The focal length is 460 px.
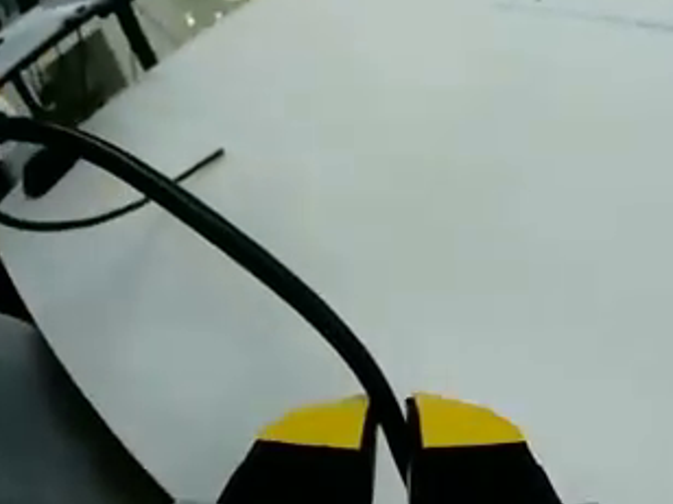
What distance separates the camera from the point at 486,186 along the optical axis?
0.990 feet

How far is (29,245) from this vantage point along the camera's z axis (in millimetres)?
422

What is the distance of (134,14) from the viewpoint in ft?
2.312

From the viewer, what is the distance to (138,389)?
0.895 ft

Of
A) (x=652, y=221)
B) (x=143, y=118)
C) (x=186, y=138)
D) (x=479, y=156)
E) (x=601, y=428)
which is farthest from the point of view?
(x=143, y=118)

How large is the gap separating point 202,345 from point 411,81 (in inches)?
11.83

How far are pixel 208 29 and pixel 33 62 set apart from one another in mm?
305

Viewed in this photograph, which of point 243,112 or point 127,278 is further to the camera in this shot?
point 243,112

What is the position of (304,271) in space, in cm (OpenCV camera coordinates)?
(-2.0, 1.3, 30.0)

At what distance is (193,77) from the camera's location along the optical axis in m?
0.566

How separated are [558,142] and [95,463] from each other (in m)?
0.392

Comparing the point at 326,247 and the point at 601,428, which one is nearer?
the point at 601,428

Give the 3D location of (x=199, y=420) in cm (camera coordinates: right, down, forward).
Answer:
(-7.9, 9.9, 24.9)

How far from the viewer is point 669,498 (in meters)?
0.147

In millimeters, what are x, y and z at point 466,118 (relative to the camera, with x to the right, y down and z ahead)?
(106, -107, 354)

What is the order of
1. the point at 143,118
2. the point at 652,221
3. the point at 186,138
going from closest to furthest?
the point at 652,221, the point at 186,138, the point at 143,118

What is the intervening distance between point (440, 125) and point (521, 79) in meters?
0.096

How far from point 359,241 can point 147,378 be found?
0.551ft

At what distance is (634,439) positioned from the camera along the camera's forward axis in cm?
17.2

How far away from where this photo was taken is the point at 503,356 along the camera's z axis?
0.737 feet

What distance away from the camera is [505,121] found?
13.33 inches

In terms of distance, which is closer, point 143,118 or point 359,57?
point 359,57

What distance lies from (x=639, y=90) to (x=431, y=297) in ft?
0.866
